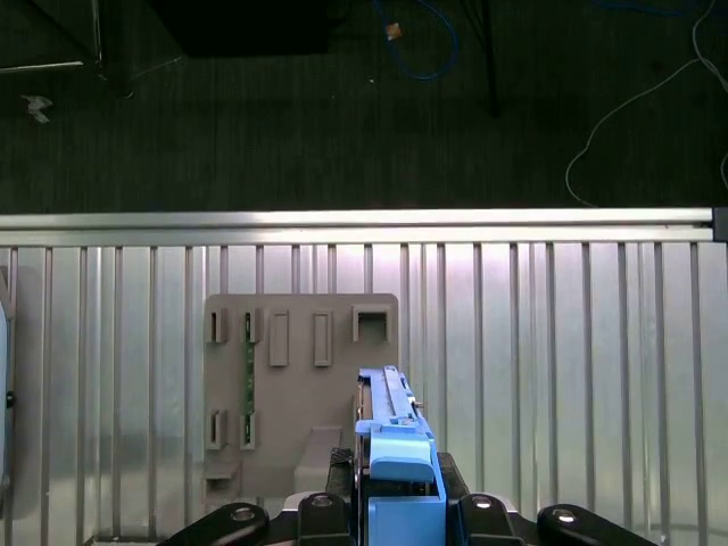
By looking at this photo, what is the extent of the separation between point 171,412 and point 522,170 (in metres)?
1.172

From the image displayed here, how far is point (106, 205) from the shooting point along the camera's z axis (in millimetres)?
1328

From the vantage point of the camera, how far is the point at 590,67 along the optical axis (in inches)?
52.71

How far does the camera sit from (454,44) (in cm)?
133.5

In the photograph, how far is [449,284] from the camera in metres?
0.493

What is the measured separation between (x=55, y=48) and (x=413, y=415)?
5.539 ft

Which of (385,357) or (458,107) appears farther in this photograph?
(458,107)

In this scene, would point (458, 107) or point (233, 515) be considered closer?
point (233, 515)

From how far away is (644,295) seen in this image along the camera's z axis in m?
0.492

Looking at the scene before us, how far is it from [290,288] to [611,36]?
139.9 cm

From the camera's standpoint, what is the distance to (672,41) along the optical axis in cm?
134.5

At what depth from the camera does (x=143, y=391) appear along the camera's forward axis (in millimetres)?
490

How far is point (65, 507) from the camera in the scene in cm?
48.8

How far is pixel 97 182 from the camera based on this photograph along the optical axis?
52.36 inches

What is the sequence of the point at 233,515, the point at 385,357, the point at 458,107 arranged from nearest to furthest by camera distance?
the point at 233,515
the point at 385,357
the point at 458,107

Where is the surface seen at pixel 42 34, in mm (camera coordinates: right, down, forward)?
(-967, -734, 1340)

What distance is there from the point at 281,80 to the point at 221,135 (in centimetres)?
24.4

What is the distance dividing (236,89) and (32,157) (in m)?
0.645

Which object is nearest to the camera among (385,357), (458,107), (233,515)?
(233,515)

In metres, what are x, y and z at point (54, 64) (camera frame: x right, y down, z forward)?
(-0.821, -0.567, 1.177)

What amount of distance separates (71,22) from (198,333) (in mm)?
1402

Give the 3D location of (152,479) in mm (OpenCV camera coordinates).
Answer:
(-231, 220, 488)

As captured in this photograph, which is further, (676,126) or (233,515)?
(676,126)
